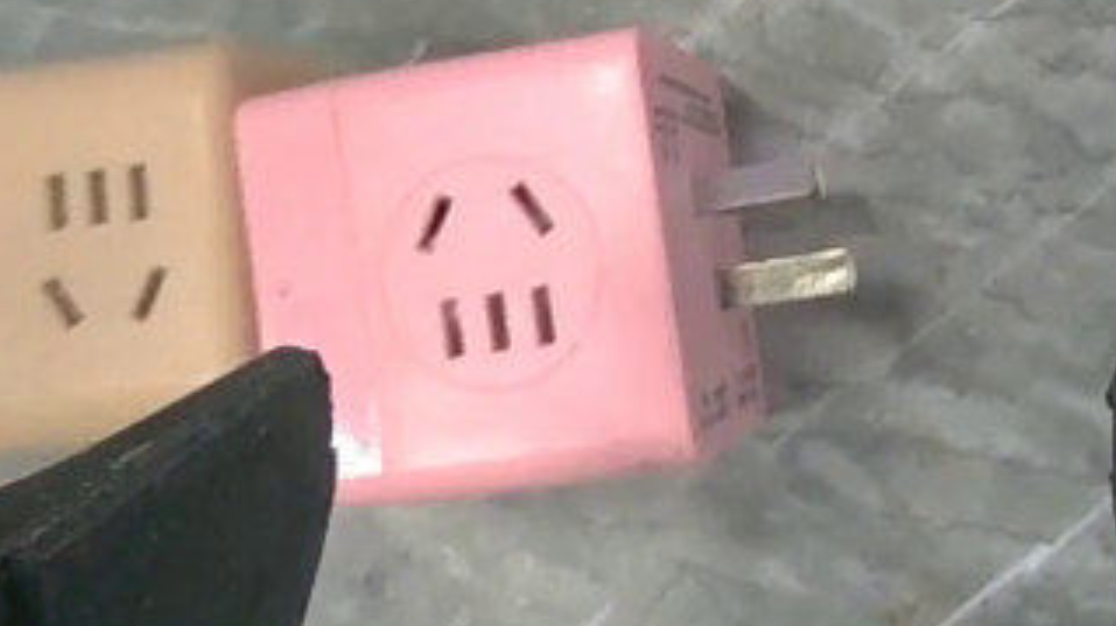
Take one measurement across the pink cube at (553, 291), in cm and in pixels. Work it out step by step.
Actual span: about 5.8 cm
Opposite edges: (511, 51), (586, 478)
Span in the image = sqrt((586 - 511)^2 + (478 - 51)^2) = 434 px
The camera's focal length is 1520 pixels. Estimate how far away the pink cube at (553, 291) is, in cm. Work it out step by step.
Distance = focal length * actual span / span in the image = 1520 * 5.8 / 434 = 20.3 cm
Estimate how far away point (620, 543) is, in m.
0.26
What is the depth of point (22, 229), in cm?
21.5
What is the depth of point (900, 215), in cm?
25.4
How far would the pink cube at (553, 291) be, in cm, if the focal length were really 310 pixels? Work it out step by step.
Distance = focal length * actual span / span in the image = 310 * 5.8 / 434 = 4.1 cm
